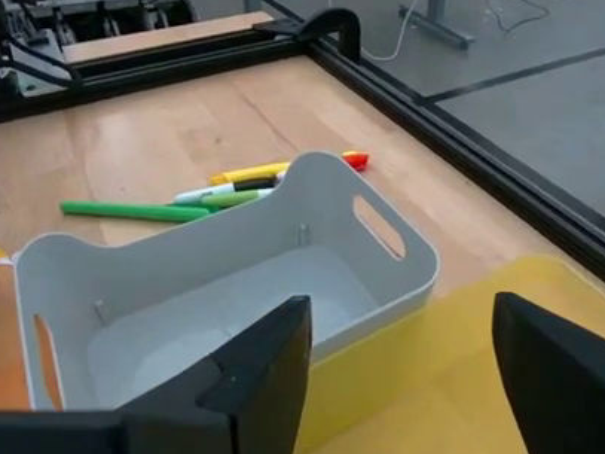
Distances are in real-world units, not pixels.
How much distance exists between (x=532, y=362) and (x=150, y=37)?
70.3 centimetres

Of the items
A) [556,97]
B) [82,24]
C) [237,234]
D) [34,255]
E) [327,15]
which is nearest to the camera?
[34,255]

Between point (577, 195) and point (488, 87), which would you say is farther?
point (488, 87)

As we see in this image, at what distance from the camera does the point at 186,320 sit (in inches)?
12.65

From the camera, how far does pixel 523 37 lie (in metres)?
2.83

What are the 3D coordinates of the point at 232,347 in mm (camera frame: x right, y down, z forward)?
(-11, 19, 79)

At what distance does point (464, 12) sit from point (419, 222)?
326.0 centimetres

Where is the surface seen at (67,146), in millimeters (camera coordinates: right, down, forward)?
(-227, -78, 493)

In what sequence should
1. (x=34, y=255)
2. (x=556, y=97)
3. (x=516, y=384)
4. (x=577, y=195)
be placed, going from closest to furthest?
(x=516, y=384) → (x=34, y=255) → (x=577, y=195) → (x=556, y=97)

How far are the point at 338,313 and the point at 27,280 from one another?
0.18m

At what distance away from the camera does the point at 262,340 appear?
0.08m

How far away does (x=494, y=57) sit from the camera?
103.55 inches

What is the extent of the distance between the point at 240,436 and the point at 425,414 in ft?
0.76

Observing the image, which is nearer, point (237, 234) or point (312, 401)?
point (312, 401)

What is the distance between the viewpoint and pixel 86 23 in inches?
78.15

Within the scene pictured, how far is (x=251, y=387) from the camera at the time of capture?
0.07 m

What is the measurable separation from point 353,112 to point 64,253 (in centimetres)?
33.8

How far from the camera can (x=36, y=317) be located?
0.25m

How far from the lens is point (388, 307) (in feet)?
0.74

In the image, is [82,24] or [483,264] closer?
[483,264]

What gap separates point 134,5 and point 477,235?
6.665 feet

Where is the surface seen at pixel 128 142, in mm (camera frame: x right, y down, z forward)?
(-171, -84, 497)

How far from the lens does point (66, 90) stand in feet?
1.78
